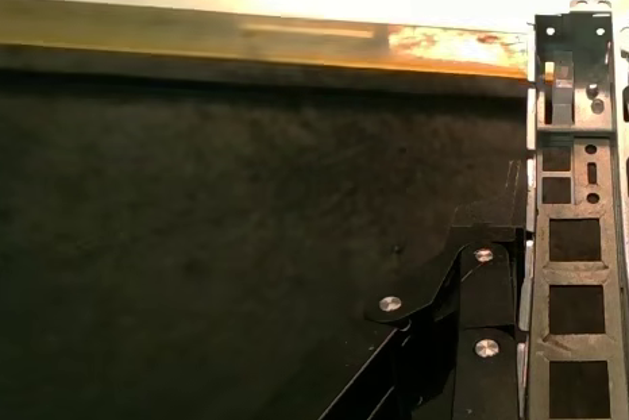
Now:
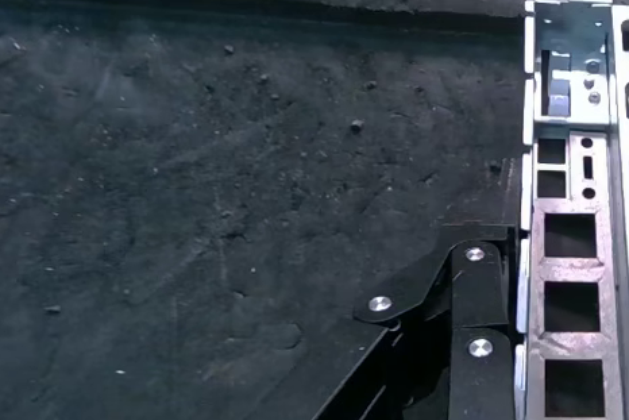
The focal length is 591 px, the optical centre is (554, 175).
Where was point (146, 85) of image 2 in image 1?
[312, 131]
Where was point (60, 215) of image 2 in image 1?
[282, 183]
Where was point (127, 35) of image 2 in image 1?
[303, 109]
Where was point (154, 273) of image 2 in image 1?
[321, 207]
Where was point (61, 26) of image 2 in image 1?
[275, 106]
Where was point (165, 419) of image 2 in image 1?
[329, 259]
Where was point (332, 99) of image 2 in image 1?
[394, 136]
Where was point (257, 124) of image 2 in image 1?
[361, 147]
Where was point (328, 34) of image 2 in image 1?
[392, 106]
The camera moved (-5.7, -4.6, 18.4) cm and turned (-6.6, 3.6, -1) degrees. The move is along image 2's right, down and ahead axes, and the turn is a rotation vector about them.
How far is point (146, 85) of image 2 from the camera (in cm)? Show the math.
In image 1: (312, 131)
Lens distortion: small
Corrected for the turn = (312, 131) rotated by (6.6, -3.6, 1) degrees = (265, 55)
Disparity in x = 265 - 146 = 119 px
Pixels from centre = 265 - 554 = -289 px
Depth = (focal length * move right - pixels from centre * move ahead) / disparity = (591 * (-5.7) - (-289) * 18.4) / 119 = (-3368.7 - (-5317.6)) / 119 = 1948.9 / 119 = 16.4 cm
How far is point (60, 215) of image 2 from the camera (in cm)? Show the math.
In image 1: (282, 183)
Lens distortion: too large to triangulate
Depth: about 14.1 cm
